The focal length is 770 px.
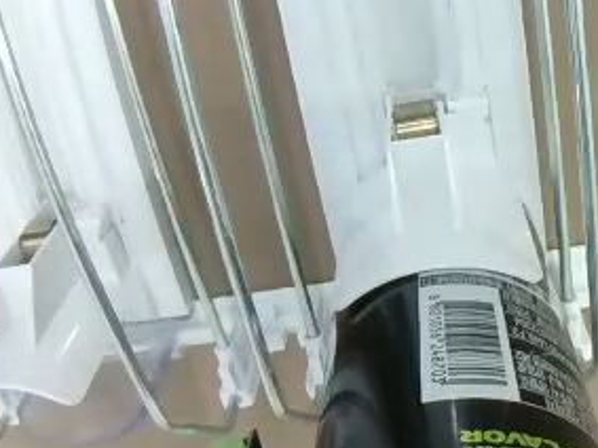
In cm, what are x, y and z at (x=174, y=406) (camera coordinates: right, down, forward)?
(-4.9, 6.9, 28.7)

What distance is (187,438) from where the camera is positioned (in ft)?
0.967

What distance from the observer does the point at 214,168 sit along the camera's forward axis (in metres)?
0.232

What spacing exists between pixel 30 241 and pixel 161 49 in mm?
69

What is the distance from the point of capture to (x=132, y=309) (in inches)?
9.86

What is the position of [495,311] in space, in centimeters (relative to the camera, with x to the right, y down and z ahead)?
(3.6, 1.7, 14.0)

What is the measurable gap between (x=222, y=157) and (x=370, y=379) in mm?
113

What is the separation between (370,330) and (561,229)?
4.15 inches

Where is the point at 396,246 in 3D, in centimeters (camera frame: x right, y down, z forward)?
(2.1, 0.5, 16.5)

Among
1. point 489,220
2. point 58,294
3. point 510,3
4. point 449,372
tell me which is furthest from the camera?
point 58,294

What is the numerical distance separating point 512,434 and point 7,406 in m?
0.189

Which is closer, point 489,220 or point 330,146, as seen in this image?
point 489,220

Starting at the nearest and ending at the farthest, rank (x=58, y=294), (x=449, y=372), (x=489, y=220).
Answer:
(x=449, y=372)
(x=489, y=220)
(x=58, y=294)

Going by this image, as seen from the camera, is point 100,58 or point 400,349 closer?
point 400,349

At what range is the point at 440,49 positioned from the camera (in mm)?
201

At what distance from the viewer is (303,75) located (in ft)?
0.689

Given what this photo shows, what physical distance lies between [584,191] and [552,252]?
0.073ft

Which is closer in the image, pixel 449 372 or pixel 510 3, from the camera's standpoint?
pixel 449 372

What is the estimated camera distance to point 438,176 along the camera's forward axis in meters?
0.176

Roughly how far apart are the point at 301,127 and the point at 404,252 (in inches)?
2.80

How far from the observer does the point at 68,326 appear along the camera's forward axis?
0.210 m

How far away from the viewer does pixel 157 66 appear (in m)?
0.219

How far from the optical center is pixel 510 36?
7.78 inches
